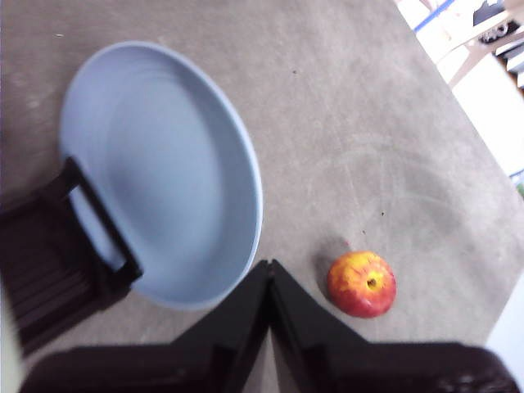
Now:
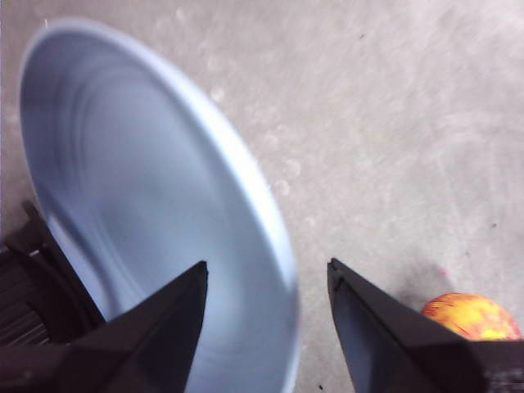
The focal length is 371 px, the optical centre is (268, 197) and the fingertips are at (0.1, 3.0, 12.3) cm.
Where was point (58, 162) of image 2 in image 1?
[88, 139]
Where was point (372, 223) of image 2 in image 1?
[299, 205]
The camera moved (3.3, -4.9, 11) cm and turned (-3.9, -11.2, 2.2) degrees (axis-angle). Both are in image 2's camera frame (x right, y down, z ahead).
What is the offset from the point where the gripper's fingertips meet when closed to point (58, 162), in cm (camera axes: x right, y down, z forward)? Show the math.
Match in image 1: (88, 139)
Lens distortion: small
Without the rotation = (88, 139) rotated by (3.9, 11.2, -2.2) degrees = (167, 123)
Parallax in x = 167 - 58 = 109 px
Pixels from centre = 167 - 268 = -101 px
Depth = (focal length · move right - pixels from centre · move ahead) / parallax = (371 · 3.3 - (-101) · 11) / 109 = (1224.3 - (-1111)) / 109 = 2335.3 / 109 = 21.4 cm
Right of the camera = (x - centre x) · depth / focal length = (58 - 268) · 21.4 / 371 = -12.1 cm
Down from the camera = (y - centre y) · depth / focal length = (162 - 197) · 21.4 / 371 = -2.0 cm
From the fingertips = (right, down, depth) - fingertips = (-12.1, -2.0, 21.4) - (0.1, 3.0, 12.3) = (-12.2, -5.0, 9.1) cm
Between the fingers? no
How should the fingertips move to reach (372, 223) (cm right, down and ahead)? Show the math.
Match in image 1: (299, 205)
Lens distortion: small
Without the rotation = (299, 205) rotated by (3.9, 11.2, -2.2) degrees = (374, 177)
Parallax in y = 177 - 223 = -46 px
Pixels from centre = 177 - 197 = -20 px
Depth = (focal length · move down - pixels from centre · move ahead) / parallax = (371 · (-4.9) - (-20) · 11) / (-46) = (-1817.9 - (-220)) / (-46) = -1597.9 / (-46) = 34.7 cm
Right of the camera = (x - centre x) · depth / focal length = (372 - 268) · 34.7 / 371 = 9.7 cm
Down from the camera = (y - centre y) · depth / focal length = (223 - 197) · 34.7 / 371 = 2.4 cm
From the fingertips = (right, down, depth) - fingertips = (9.7, 2.4, 34.7) - (0.1, 3.0, 12.3) = (9.6, -0.6, 22.4) cm
Between the fingers? no
